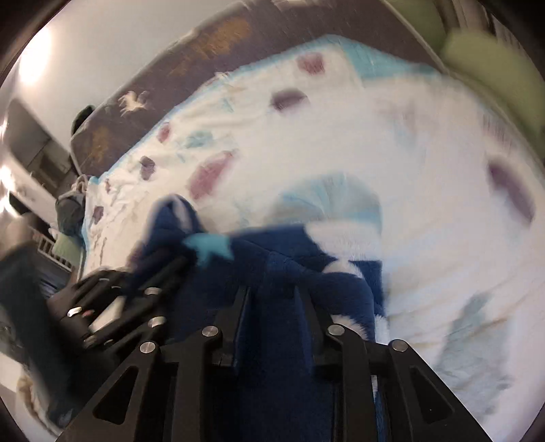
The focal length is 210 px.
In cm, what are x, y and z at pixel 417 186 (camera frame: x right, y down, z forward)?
(13.4, -4.9, 15.9)

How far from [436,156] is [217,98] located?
62.7 centimetres

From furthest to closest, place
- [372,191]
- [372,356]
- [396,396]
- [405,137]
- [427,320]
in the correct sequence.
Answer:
[405,137], [372,191], [427,320], [372,356], [396,396]

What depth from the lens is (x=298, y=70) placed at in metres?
0.47

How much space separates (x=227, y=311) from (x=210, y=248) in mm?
70

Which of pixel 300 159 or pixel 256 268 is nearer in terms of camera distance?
pixel 256 268

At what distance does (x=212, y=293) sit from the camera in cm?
12.8

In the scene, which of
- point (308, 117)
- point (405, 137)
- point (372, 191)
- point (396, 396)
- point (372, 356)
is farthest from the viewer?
point (308, 117)

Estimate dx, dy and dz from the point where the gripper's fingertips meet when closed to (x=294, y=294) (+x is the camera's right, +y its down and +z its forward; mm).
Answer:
(10, -6, -18)

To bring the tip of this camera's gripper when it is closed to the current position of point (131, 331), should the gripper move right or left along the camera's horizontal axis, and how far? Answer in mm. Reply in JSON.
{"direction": "left", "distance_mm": 85}

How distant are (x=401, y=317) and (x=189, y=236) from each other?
172 mm

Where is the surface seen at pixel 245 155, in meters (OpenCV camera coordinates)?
(-0.039, -0.117, 0.276)

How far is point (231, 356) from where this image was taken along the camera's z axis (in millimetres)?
65

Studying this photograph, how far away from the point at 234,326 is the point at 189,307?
0.06 m

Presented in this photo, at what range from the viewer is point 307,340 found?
7.5 cm

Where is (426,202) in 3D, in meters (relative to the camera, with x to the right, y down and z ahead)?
(0.135, -0.032, 0.148)

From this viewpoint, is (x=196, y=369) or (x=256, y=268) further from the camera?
(x=256, y=268)

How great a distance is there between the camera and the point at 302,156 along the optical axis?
226 mm

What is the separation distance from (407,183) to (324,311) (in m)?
0.15

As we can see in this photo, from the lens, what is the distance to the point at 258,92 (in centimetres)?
50.2

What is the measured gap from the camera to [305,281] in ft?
0.38

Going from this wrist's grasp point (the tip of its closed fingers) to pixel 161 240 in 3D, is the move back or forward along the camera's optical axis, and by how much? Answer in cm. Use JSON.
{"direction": "forward", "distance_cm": 3.7}

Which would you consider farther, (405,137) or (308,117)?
(308,117)

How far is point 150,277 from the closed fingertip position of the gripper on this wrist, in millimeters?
99

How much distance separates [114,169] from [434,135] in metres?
1.23

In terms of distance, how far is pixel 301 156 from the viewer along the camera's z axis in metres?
0.23

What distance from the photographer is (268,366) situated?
0.09m
